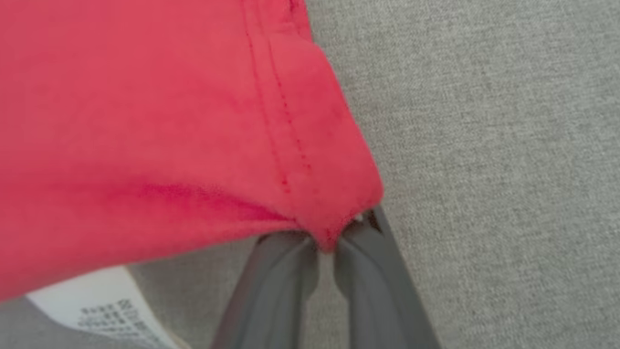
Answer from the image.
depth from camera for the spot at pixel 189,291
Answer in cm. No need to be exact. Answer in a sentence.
The z-distance from the camera to the spot at pixel 189,291 is 15 cm.
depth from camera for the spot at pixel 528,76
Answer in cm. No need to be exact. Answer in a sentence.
The z-distance from the camera to the spot at pixel 528,76 is 15 cm.
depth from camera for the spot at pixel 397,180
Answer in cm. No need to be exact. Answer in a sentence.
The z-distance from the camera to the spot at pixel 397,180 is 15 cm.
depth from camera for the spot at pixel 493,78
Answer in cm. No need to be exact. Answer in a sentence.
The z-distance from the camera to the spot at pixel 493,78 is 15 cm.
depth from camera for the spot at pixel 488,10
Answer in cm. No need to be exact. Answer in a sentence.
The z-distance from the camera to the spot at pixel 488,10 is 16 cm.
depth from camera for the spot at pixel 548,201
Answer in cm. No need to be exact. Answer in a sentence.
The z-distance from the camera to the spot at pixel 548,201 is 14 cm.
